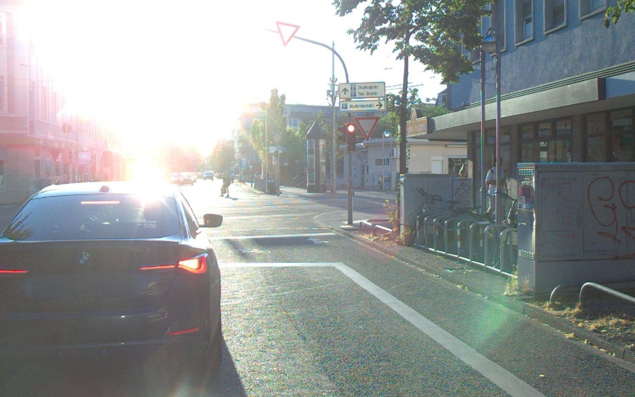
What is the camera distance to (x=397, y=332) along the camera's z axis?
692cm

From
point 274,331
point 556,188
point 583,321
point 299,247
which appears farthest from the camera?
point 274,331

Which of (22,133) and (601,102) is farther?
(22,133)

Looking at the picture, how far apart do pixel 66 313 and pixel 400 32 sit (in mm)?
12360

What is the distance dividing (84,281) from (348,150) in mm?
65386

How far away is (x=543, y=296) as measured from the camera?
8727 mm

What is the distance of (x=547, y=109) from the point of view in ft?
51.4

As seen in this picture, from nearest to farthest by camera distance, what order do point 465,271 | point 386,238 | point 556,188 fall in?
1. point 556,188
2. point 465,271
3. point 386,238

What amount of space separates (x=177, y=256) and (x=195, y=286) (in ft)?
0.75

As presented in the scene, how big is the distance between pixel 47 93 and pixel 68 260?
45.0m

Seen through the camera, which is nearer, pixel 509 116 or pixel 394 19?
pixel 394 19

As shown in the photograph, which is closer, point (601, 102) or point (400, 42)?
point (601, 102)

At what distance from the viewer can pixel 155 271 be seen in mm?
4709

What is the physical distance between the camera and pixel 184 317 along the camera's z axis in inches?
183

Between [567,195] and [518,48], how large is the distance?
12.3m

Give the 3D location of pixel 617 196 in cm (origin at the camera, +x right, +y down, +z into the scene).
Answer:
(392, -2, 897)

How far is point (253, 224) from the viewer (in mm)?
22473

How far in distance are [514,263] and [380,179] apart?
4298cm

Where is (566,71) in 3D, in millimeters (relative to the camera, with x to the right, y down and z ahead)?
(6374, -3110, 17522)

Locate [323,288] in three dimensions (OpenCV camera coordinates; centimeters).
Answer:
(8, 120, 972)

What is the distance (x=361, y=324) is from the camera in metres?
7.41

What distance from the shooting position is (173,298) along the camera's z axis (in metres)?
4.61

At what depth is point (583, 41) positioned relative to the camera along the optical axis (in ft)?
54.6
